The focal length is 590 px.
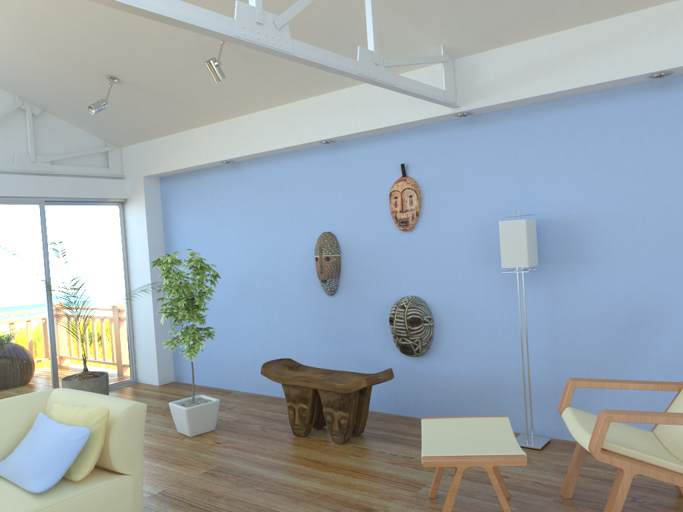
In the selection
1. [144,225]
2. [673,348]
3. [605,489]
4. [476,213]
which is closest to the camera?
[605,489]

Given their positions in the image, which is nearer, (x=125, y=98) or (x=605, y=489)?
(x=605, y=489)

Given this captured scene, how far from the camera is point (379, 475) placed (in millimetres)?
3476

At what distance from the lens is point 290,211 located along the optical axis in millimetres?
5200

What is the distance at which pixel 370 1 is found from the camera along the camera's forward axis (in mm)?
3178

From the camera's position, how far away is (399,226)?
449cm

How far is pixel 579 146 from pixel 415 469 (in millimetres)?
2224

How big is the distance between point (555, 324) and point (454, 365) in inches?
32.2

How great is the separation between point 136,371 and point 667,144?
5.47 meters

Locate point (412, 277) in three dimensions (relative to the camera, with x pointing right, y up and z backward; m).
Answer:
(0.54, -0.16, -4.48)

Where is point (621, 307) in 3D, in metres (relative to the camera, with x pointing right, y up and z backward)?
(1.70, -0.31, -3.60)

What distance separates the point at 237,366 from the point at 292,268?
1.23m

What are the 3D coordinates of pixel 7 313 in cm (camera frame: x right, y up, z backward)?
(-306, -52, -541)

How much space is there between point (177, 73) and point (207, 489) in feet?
10.2

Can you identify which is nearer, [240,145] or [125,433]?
[125,433]

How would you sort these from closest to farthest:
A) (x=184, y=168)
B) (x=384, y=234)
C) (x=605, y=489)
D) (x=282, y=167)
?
(x=605, y=489), (x=384, y=234), (x=282, y=167), (x=184, y=168)

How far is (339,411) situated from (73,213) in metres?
3.65

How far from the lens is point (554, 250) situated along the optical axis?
150 inches

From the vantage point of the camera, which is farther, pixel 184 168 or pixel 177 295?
pixel 184 168

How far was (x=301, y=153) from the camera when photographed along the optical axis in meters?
5.08

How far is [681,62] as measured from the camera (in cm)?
315

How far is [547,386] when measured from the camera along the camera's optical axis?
3900mm

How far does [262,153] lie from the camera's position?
5175 millimetres
